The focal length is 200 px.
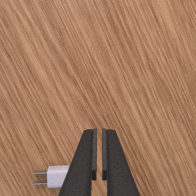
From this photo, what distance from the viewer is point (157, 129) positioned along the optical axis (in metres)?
0.244

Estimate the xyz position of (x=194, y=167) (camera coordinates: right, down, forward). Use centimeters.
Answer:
(12.6, 9.1, 25.3)

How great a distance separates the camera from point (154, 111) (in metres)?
0.241

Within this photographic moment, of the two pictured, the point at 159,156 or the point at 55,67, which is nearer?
the point at 55,67

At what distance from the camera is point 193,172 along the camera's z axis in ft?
0.832

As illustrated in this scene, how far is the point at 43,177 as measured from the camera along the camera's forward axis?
23.7cm

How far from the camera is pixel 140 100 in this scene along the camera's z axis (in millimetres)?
239

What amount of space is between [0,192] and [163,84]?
9.25 inches

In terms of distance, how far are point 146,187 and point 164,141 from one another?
0.064 meters

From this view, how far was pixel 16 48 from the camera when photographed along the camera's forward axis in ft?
0.724

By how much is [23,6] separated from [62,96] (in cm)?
10.9

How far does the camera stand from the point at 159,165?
248 mm

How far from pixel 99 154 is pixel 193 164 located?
0.124m

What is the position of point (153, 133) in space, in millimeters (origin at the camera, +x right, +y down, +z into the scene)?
(69, 45, 244)

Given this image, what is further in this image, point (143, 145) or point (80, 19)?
point (143, 145)

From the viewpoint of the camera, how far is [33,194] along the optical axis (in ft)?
0.780

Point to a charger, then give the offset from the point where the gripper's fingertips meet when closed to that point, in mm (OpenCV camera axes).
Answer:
[53, 176], offset (-51, 65, 99)
